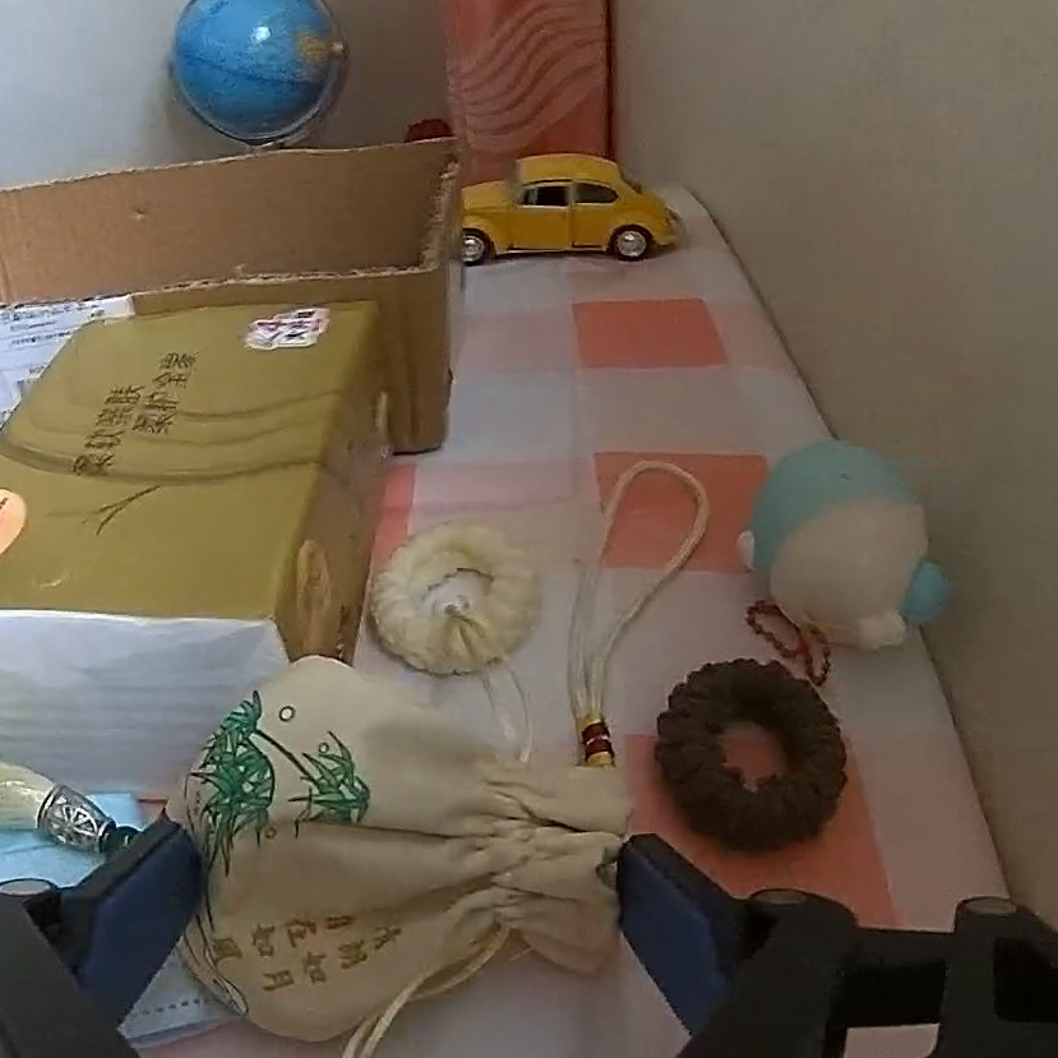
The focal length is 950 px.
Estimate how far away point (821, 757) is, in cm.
18.7
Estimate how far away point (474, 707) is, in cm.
22.3
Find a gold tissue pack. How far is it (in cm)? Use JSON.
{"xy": [162, 506], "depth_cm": 19.2}
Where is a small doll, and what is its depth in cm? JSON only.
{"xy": [839, 550], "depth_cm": 20.5}
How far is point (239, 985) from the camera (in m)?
0.134
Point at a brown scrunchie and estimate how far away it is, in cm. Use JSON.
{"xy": [756, 770], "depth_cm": 20.0}
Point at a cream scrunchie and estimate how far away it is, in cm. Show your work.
Location: (456, 601)
Endpoints: (372, 599), (541, 599)
Size in the image = 541 - 372 = 169 px
Actual size ≈ 4.3 cm
Depth = focal length × actual size / size in the image = 950 × 4.3 / 169 = 24.2 cm
